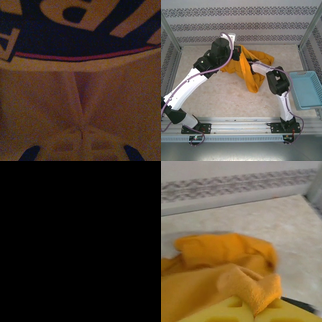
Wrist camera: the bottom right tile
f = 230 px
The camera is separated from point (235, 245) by 59.3 cm.
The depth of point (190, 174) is 58.2 cm.
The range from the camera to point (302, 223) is 74.6 cm.
